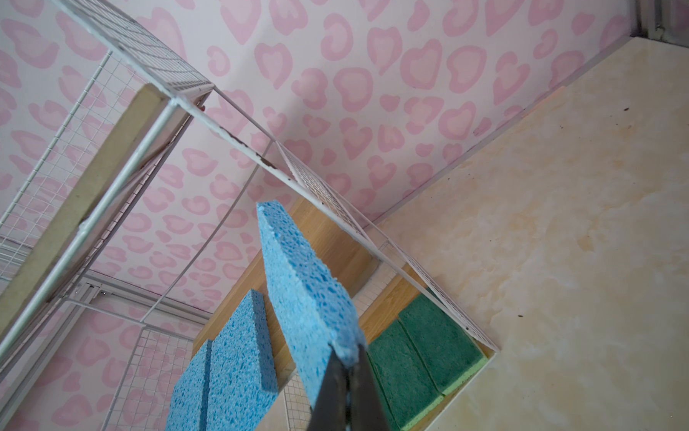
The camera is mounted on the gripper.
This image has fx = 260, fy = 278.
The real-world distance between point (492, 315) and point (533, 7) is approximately 17in.
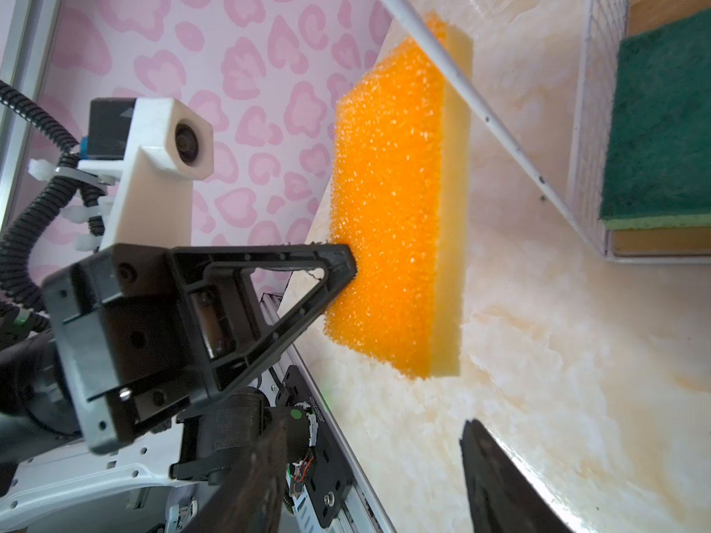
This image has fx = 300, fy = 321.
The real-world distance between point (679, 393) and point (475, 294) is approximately 5in.
